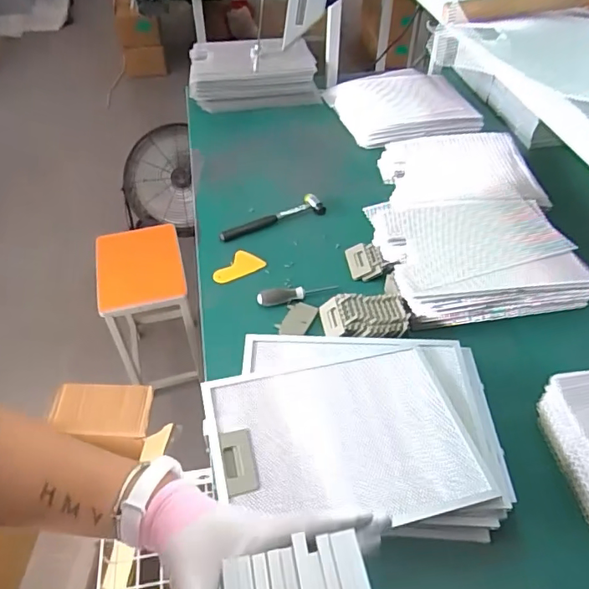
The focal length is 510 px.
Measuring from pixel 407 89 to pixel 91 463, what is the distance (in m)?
1.281

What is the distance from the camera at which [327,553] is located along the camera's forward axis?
1.148 ft

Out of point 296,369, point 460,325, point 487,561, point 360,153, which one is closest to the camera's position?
point 487,561

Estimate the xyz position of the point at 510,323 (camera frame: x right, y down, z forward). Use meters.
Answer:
(0.385, 0.051, 0.915)

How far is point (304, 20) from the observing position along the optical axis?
91.9cm

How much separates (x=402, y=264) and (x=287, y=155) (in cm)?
62.8

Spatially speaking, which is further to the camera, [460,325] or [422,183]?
[422,183]

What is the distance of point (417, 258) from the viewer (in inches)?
38.25

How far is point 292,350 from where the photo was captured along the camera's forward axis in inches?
31.36

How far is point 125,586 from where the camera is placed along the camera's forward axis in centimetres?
81.2

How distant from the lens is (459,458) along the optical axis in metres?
0.654

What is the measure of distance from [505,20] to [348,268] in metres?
0.508

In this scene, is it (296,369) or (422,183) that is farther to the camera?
(422,183)

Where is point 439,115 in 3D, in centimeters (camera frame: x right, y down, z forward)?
(36.2, -44.8, 128.2)

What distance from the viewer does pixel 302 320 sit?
0.931 meters

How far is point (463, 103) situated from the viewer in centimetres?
135.6

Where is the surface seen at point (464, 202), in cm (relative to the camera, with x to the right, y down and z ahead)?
(34.8, -18.7, 105.1)

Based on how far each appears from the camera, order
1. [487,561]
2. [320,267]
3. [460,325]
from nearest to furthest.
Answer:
[487,561]
[460,325]
[320,267]

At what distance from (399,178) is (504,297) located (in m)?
0.428

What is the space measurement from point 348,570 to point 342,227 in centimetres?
80.6

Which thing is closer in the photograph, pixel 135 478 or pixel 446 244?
pixel 135 478

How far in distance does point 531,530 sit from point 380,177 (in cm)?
82.3

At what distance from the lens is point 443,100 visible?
1.356 meters
